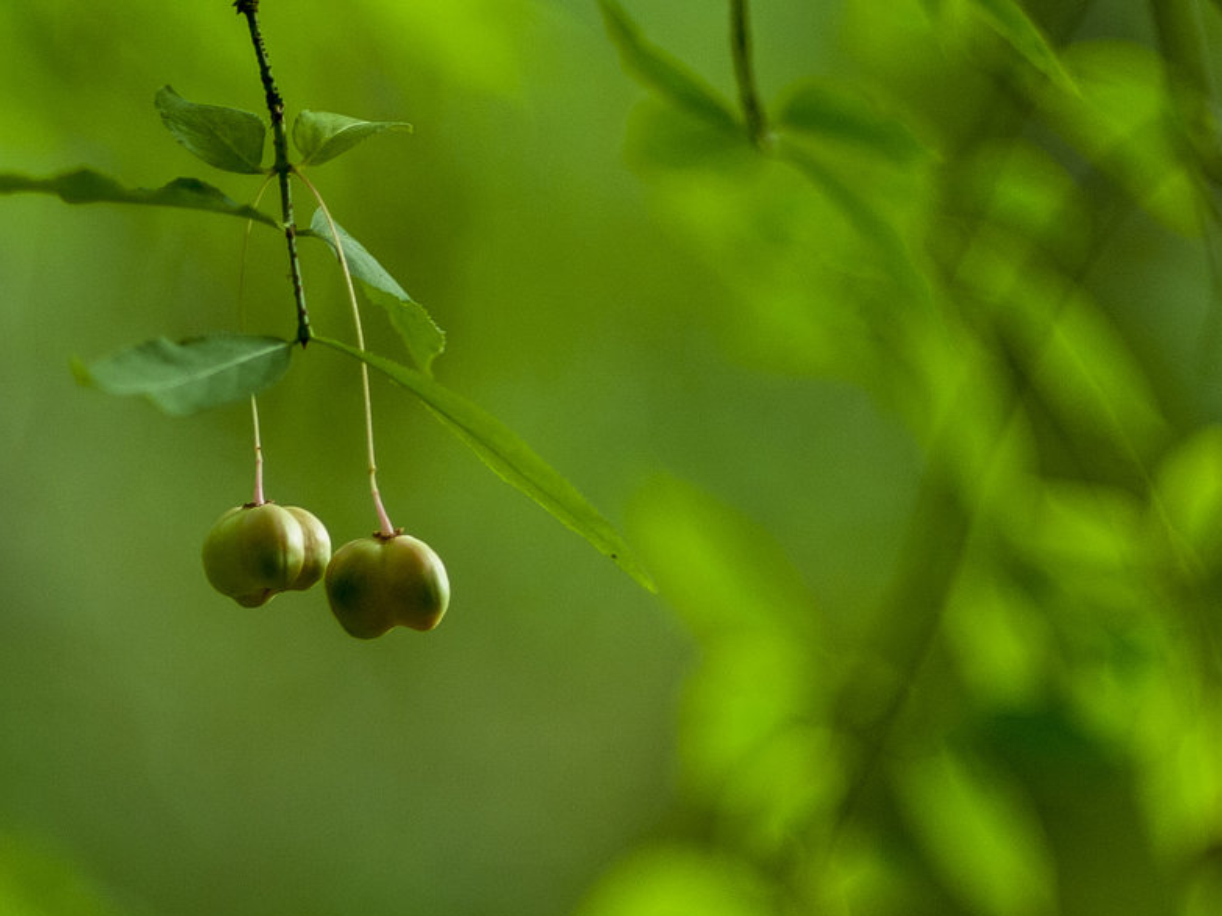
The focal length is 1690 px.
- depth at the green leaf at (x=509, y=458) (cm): 14
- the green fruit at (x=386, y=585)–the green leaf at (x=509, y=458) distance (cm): 4
